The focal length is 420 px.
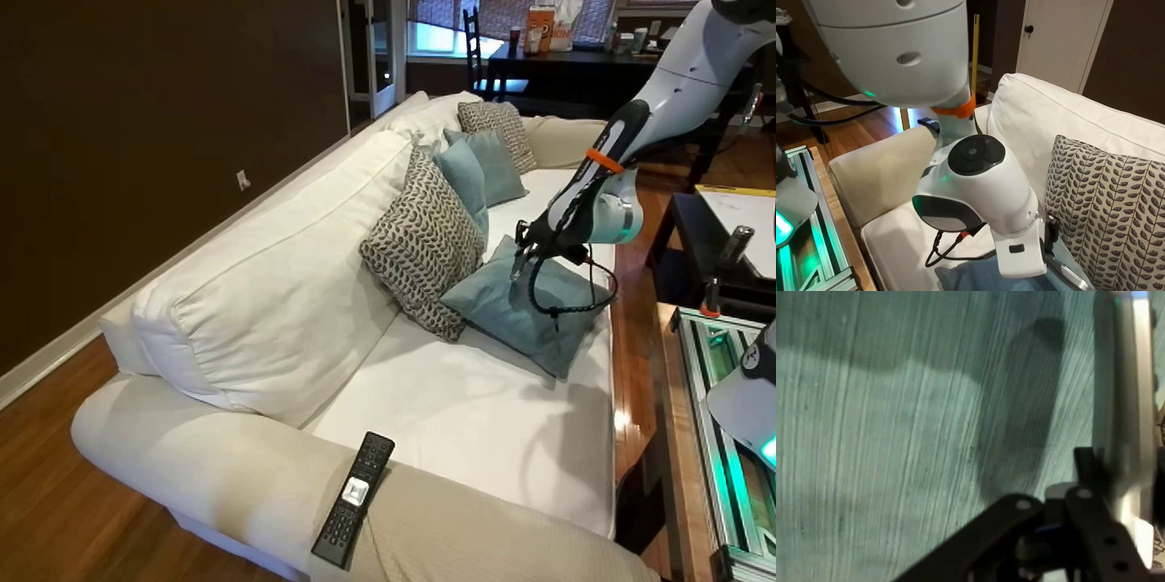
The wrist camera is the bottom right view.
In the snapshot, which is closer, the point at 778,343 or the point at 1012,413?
the point at 778,343

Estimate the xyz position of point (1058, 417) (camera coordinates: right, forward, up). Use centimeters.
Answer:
(4.7, 22.2, 1.0)

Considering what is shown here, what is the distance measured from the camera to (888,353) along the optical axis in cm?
18.7

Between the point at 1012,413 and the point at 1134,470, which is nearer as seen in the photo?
the point at 1134,470

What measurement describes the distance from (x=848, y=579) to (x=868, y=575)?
1.1 centimetres

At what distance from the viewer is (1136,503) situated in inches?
5.44

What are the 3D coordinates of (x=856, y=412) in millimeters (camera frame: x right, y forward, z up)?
(-49, 196, 10)

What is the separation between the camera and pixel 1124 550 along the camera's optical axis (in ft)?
0.294

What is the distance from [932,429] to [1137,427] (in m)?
0.103

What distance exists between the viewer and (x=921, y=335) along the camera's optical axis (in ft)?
0.614

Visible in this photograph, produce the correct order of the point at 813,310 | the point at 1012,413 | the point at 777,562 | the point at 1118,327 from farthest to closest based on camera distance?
the point at 777,562 → the point at 1012,413 → the point at 813,310 → the point at 1118,327

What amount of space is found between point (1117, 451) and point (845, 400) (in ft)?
0.387

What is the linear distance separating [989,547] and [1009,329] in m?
0.121

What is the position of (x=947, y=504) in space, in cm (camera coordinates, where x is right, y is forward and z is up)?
(-1.1, 22.7, -3.6)

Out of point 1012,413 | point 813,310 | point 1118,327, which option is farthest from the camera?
point 1012,413

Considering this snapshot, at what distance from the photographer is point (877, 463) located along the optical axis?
20.9 cm

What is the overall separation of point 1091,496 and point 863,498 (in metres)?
0.130

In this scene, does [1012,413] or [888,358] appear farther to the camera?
[1012,413]

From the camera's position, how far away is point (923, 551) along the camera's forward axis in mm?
243

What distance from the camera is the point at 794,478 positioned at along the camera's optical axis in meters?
0.207

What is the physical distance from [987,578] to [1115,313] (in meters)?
0.090

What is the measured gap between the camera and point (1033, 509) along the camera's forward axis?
11.5 centimetres

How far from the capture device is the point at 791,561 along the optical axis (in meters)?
0.238
